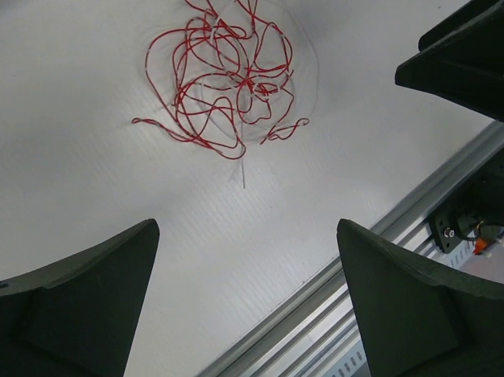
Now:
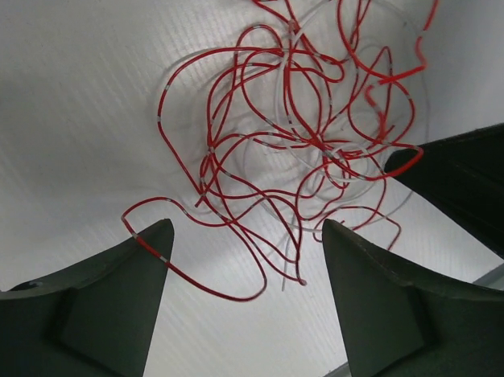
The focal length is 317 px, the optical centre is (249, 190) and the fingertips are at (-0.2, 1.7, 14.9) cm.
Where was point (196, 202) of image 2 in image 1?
[173, 126]
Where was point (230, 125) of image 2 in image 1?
[190, 77]
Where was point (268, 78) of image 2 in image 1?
[206, 44]
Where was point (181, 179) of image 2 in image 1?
[163, 111]
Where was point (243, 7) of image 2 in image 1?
[185, 10]
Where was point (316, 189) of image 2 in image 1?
[249, 106]
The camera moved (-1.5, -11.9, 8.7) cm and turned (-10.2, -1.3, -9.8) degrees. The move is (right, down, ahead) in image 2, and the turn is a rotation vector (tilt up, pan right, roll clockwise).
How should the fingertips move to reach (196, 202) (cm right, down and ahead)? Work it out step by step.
In image 1: (173, 126)
Lens distortion: small
With the camera's turn undone = (173, 126) rotated by (10.2, 1.3, 9.8) degrees = (194, 53)
Shift in y = 53 - 202 = -149 px
Pixels from centre = 53 - 190 = -137 px
Depth = (focal length · move down - pixels from centre · move ahead) / shift = (317 · (-11.9) - (-137) · 8.7) / (-149) = (-3772.3 - (-1191.9)) / (-149) = -2580.4 / (-149) = 17.3 cm
Right of the camera = (x - centre x) · depth / focal length = (196 - 249) · 17.3 / 317 = -2.9 cm
Down from the camera = (y - centre y) · depth / focal length = (202 - 190) · 17.3 / 317 = 0.7 cm
From the fingertips = (right, down, depth) - fingertips = (-2.9, 0.7, 17.3) - (-0.2, 1.7, 14.9) = (-2.7, -1.0, 2.4) cm
Between the fingers? no
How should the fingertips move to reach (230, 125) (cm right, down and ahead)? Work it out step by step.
In image 1: (190, 77)
Lens distortion: small
With the camera's turn undone = (190, 77) rotated by (10.2, 1.3, 9.8) degrees = (219, 0)
Shift in y = 0 - 125 = -125 px
Pixels from centre = 0 - 190 = -190 px
Depth = (focal length · move down - pixels from centre · move ahead) / shift = (317 · (-11.9) - (-190) · 8.7) / (-125) = (-3772.3 - (-1653)) / (-125) = -2119.3 / (-125) = 17.0 cm
Right of the camera = (x - centre x) · depth / focal length = (230 - 249) · 17.0 / 317 = -1.0 cm
Down from the camera = (y - centre y) · depth / focal length = (125 - 190) · 17.0 / 317 = -3.5 cm
From the fingertips = (right, down, depth) - fingertips = (-1.0, -3.5, 17.0) - (-0.2, 1.7, 14.9) = (-0.8, -5.2, 2.1) cm
Between the fingers? no
